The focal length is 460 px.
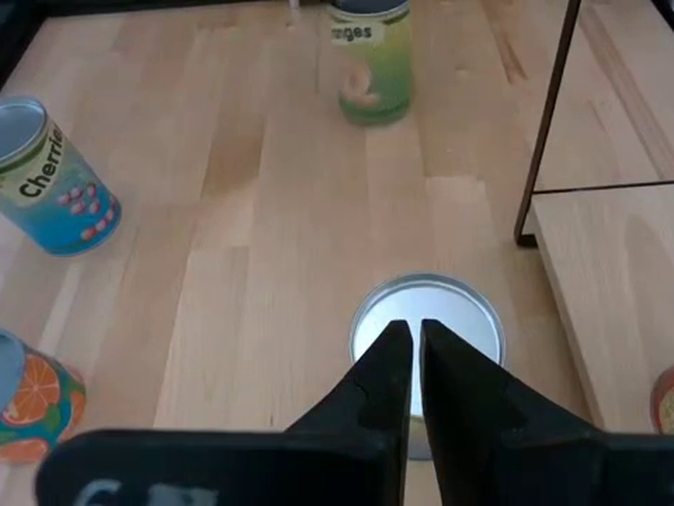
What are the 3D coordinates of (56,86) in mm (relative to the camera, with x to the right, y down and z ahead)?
(-298, -178, 505)

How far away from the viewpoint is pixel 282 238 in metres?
0.357

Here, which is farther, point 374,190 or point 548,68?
point 548,68

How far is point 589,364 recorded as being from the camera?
0.756ft

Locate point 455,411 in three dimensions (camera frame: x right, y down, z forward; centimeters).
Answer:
(1.9, 2.5, 7.1)

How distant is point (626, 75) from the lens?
42.2 centimetres

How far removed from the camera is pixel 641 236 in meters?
0.269

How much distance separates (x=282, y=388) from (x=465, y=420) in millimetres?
238

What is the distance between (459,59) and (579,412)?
35.6cm

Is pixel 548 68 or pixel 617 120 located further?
pixel 548 68

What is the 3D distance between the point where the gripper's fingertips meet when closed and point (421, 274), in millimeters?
106

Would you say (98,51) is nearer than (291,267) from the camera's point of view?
No

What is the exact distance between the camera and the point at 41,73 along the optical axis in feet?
1.705

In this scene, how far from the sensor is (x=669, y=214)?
276mm

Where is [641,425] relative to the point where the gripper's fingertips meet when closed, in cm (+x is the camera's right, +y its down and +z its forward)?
(13.1, 6.4, 10.2)

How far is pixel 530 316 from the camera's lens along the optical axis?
29.7cm

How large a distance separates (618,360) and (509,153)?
208 millimetres

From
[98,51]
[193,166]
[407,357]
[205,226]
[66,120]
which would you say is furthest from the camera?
[98,51]

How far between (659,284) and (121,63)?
549 mm

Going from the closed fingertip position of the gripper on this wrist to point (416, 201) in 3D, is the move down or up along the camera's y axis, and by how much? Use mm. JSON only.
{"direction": "up", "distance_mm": 61}

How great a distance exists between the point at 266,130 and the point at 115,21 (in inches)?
11.62

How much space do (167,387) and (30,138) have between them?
18.6cm

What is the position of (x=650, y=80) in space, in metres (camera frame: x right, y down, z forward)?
(0.302, -0.166, 0.415)

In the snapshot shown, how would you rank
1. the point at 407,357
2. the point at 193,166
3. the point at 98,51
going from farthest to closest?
the point at 98,51
the point at 193,166
the point at 407,357

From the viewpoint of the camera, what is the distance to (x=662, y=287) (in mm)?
249

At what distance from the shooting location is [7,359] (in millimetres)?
262

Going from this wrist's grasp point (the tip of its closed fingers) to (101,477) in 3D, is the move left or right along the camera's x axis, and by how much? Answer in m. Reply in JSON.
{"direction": "left", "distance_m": 0.037}
